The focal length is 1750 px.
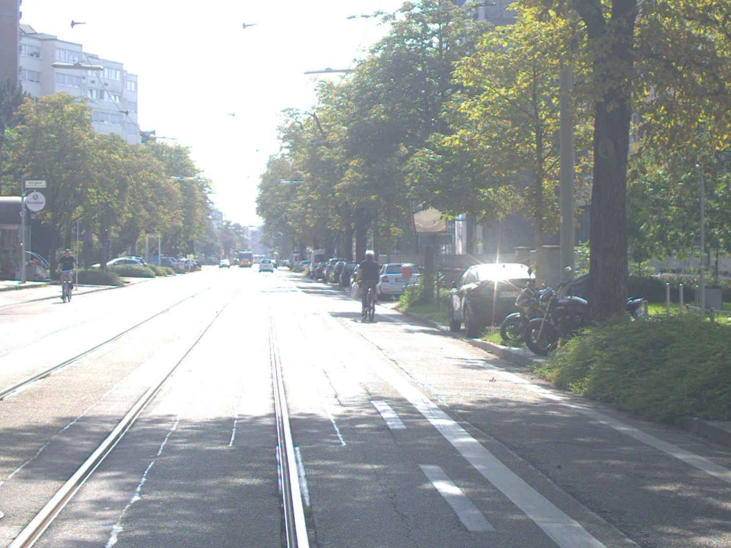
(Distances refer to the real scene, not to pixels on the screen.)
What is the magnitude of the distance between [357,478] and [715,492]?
2518 mm

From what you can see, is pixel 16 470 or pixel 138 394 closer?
pixel 16 470

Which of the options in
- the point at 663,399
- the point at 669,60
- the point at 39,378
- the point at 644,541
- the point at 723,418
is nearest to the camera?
the point at 644,541

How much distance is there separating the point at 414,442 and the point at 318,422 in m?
1.94

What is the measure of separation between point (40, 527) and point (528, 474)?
4.16m

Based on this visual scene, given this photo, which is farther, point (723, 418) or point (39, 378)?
point (39, 378)

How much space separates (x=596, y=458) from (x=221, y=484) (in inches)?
137

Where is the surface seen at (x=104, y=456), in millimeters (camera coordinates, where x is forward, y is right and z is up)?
(13750, -2048, -1419)

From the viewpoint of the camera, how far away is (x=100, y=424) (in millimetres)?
16235

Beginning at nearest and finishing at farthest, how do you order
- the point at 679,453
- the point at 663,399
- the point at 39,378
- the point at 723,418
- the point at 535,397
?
the point at 679,453
the point at 723,418
the point at 663,399
the point at 535,397
the point at 39,378

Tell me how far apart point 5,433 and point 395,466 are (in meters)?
3.97

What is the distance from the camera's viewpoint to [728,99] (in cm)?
2404

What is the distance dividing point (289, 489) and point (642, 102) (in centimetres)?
1616

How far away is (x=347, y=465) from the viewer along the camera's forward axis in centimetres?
1316

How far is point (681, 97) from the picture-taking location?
23379 millimetres

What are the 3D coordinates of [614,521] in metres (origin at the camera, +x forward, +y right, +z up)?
(10.56, 1.50, -1.48)

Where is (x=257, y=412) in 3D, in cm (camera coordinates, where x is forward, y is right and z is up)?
(1771, -109, -139)

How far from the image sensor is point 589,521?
10615mm

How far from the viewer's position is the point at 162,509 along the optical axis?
1088 cm

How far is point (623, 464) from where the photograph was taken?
13654 millimetres

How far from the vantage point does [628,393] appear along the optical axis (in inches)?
808

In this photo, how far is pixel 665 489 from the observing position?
40.3 ft

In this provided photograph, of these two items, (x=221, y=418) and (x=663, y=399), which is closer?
(x=221, y=418)
